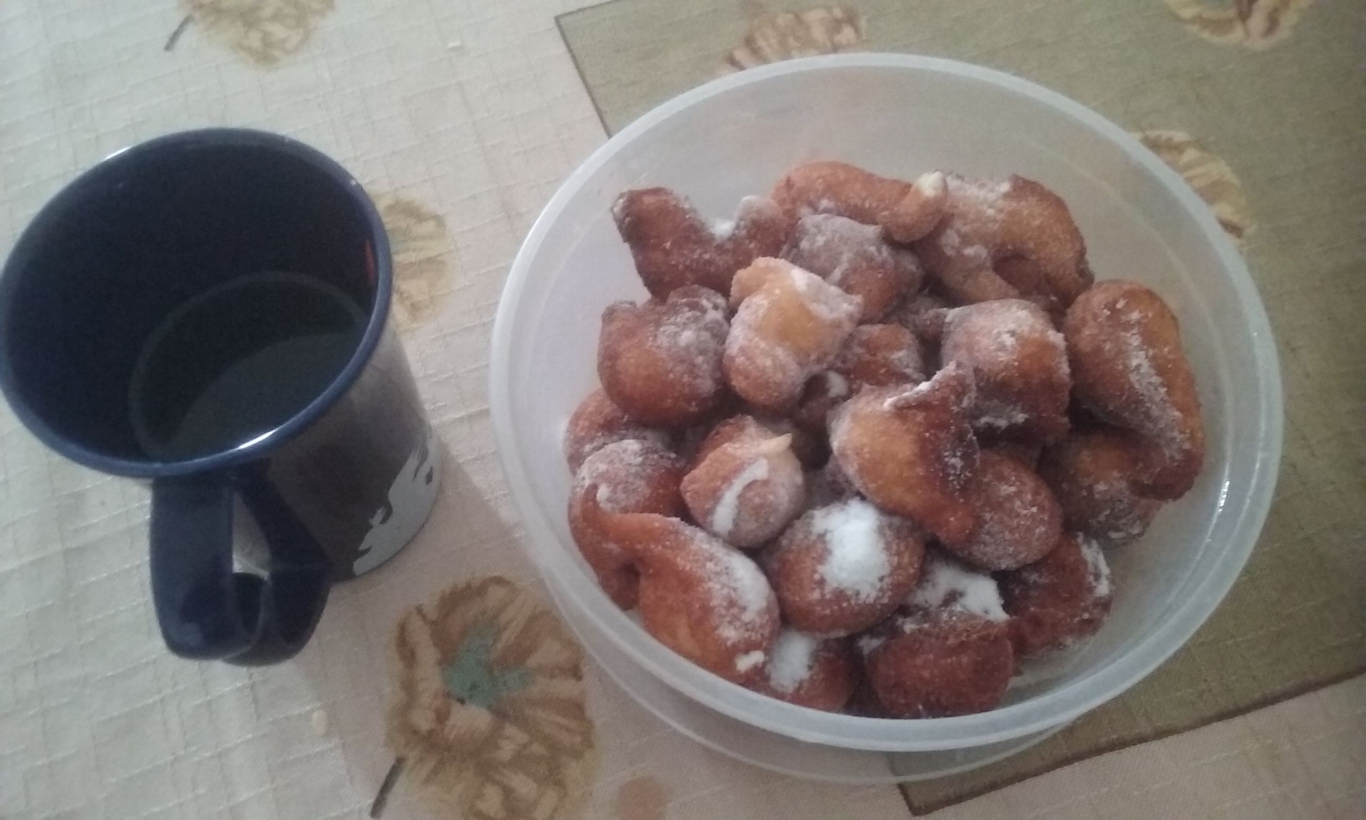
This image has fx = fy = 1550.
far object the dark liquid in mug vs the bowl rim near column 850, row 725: the dark liquid in mug
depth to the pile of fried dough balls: 14.9 in
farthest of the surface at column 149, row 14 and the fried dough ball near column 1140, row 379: the surface at column 149, row 14
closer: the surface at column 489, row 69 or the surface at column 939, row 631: the surface at column 939, row 631
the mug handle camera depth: 13.6 in
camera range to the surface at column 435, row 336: 18.6 in
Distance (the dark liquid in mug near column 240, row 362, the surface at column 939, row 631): 7.8 in
